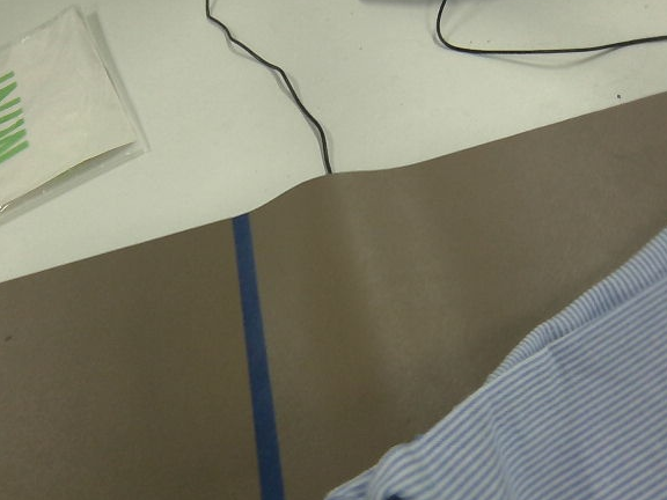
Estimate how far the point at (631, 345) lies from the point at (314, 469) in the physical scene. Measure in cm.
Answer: approximately 14.0 cm
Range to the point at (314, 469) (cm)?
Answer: approximately 22.3 cm
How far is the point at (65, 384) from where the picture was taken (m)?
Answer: approximately 0.266 m
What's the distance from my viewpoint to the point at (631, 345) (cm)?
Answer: approximately 22.0 cm
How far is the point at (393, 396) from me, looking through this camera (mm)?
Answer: approximately 234 mm
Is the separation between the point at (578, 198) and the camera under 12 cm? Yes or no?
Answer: no
